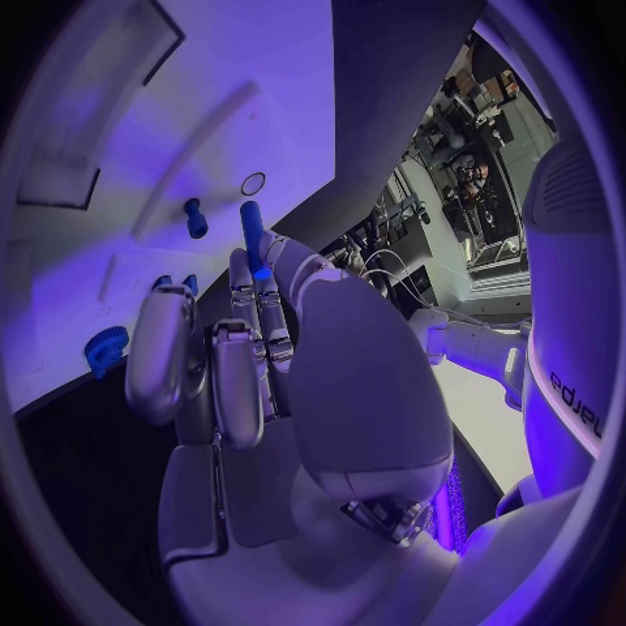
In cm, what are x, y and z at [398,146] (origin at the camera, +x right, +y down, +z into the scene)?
(15.0, -21.9, 21.8)

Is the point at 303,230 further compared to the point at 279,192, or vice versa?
the point at 303,230

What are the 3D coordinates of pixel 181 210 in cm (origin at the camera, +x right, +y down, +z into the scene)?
(-8.8, -5.7, 9.6)

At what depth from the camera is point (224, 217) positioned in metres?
0.139

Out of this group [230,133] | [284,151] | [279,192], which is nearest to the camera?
[230,133]

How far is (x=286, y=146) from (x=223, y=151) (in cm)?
5.5

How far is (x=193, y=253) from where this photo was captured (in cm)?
15.1

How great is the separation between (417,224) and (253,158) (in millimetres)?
1570

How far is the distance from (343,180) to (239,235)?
17.4 centimetres

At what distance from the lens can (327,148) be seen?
148mm

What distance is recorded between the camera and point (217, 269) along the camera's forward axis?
0.218 metres

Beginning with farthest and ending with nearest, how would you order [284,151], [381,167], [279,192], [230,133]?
[381,167], [279,192], [284,151], [230,133]

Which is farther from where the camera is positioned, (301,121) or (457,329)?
(457,329)

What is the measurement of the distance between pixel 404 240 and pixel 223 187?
1508 mm

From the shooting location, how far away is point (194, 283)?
0.179 m

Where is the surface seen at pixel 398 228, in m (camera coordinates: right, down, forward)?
(0.752, -0.553, 1.285)

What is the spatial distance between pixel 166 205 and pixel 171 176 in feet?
0.059

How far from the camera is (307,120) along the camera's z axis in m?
0.104

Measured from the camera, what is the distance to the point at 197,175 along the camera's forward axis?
0.273 feet

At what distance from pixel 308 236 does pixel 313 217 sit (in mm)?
81

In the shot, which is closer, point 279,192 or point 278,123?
point 278,123

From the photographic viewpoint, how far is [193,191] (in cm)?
9.1

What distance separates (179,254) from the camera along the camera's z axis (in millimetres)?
135
